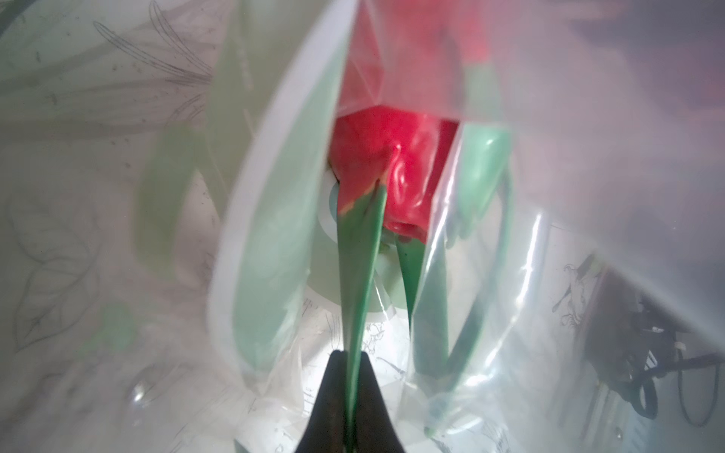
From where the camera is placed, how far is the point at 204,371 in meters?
0.130

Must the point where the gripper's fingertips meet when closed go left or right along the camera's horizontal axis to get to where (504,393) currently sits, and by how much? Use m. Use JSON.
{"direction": "right", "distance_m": 0.126}

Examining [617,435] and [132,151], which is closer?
[132,151]

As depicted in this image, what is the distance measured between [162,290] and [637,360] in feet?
1.421

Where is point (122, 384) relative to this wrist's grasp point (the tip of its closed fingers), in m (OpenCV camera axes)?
(-0.106, 0.020, 0.023)

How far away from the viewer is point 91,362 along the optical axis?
0.115m

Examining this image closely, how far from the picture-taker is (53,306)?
0.370ft

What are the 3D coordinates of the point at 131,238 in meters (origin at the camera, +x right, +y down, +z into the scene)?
(-0.108, 0.008, 0.126)

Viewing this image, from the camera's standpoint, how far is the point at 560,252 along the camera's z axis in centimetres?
25.2

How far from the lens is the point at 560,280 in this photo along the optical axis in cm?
24.4

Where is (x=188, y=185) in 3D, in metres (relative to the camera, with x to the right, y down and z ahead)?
(-0.088, -0.019, 0.138)

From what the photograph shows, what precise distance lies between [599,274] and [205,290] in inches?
14.39

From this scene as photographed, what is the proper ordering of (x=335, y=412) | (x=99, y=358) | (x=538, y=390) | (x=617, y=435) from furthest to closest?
(x=617, y=435) > (x=538, y=390) > (x=99, y=358) > (x=335, y=412)

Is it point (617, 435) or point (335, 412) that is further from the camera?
point (617, 435)

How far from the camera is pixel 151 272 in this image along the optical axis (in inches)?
5.01

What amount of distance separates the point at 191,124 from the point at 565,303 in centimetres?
33.4

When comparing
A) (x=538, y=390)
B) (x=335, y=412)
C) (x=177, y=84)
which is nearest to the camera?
(x=335, y=412)

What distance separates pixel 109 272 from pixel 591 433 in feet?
1.269

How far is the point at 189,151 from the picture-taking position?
14.0cm

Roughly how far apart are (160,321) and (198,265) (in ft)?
0.097

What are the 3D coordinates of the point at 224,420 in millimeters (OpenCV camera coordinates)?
(-65, 96, 131)

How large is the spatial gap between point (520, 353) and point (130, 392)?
0.890 feet

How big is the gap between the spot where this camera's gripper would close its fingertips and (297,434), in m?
0.083

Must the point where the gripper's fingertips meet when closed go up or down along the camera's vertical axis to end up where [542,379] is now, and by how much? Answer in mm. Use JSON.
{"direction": "down", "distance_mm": 77}

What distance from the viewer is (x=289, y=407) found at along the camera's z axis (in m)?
0.143

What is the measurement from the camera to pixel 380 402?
0.225ft

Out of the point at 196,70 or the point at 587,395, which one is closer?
the point at 196,70
